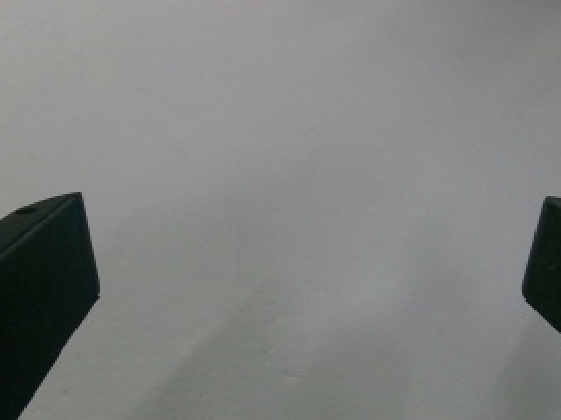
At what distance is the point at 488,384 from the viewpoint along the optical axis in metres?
0.118

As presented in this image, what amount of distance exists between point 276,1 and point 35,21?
0.137 m

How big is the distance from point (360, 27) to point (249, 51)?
0.056 m

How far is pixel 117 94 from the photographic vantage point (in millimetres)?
206

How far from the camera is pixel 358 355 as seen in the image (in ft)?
0.410

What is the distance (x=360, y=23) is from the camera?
22.4 centimetres

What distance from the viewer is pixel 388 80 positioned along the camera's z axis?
7.72 inches

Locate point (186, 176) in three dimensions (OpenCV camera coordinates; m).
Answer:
(-0.036, -0.013, 0.172)

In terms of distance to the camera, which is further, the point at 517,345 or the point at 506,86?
the point at 506,86

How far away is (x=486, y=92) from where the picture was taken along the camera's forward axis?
0.611 feet

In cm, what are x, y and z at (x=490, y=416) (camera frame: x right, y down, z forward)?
(5.4, 5.4, 11.3)

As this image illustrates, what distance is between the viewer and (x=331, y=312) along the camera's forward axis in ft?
0.438

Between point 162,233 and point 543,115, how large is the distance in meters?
0.155

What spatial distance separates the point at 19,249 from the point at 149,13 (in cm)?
21.3

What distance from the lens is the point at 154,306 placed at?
0.140m

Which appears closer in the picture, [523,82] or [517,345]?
[517,345]

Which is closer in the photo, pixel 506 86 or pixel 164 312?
pixel 164 312
